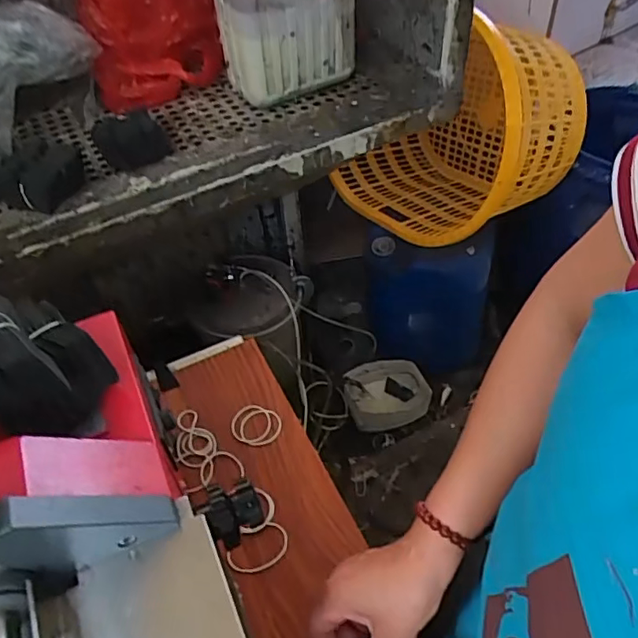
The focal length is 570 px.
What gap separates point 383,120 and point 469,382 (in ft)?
2.83

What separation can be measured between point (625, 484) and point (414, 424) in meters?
1.23

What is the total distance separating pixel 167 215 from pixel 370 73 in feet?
1.46

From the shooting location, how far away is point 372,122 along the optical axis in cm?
88.6

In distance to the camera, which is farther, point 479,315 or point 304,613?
point 479,315

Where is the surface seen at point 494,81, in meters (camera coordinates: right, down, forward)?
(0.393, -0.533, 1.271)

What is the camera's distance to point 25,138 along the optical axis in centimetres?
93.6

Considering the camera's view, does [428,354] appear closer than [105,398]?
No

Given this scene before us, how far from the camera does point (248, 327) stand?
123.8cm

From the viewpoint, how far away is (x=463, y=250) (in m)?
1.20

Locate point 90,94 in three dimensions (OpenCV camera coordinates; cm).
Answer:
(-37.8, -37.1, 93.5)

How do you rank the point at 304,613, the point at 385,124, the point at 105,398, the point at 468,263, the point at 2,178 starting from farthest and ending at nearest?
1. the point at 468,263
2. the point at 385,124
3. the point at 2,178
4. the point at 304,613
5. the point at 105,398

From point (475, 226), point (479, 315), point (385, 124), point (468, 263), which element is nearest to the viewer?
point (385, 124)

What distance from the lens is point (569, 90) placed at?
1.09 meters

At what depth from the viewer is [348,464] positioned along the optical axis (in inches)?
54.03

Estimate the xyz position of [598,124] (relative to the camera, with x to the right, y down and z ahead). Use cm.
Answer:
(60.7, -42.2, 123.2)

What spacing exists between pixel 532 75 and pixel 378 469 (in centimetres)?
89.2

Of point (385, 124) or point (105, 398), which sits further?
point (385, 124)

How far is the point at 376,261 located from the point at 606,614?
109.1 centimetres

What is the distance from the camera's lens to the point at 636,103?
134.0 cm

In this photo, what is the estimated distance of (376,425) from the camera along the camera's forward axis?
1382 mm

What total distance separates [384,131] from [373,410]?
697 millimetres

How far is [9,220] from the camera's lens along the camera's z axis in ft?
2.54
